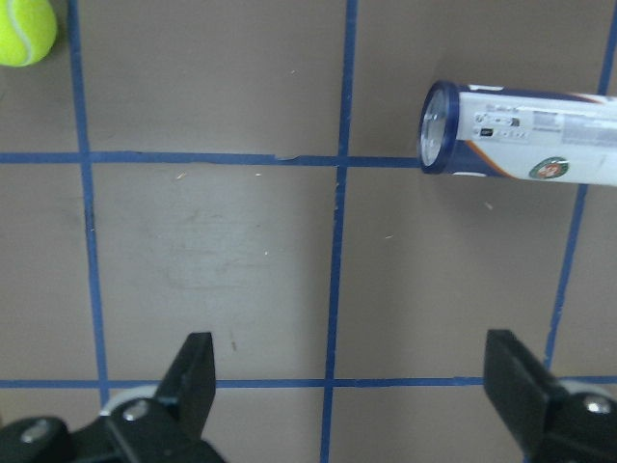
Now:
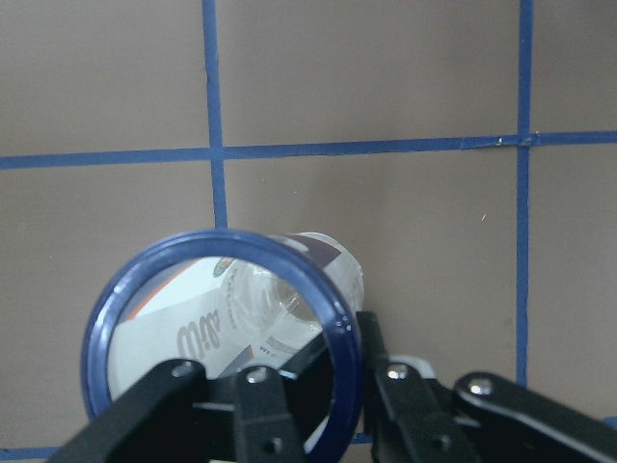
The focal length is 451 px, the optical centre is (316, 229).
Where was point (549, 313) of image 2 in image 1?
out of view
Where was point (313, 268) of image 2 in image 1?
moved
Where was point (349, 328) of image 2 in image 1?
moved
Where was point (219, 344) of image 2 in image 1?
out of view
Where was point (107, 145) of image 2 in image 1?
out of view
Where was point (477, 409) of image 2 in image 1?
on the gripper
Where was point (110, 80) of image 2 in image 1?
out of view
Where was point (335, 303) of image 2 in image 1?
moved
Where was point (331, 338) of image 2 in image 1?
moved
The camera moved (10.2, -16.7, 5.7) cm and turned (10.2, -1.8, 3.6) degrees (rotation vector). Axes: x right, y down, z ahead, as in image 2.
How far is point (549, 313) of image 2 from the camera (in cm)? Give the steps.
In image 1: out of view, so can't triangulate
Depth by eye ≈ 37.2 cm
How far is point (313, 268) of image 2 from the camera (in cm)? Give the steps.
In image 1: it moved, so can't triangulate
Depth by eye ≈ 13.7 cm
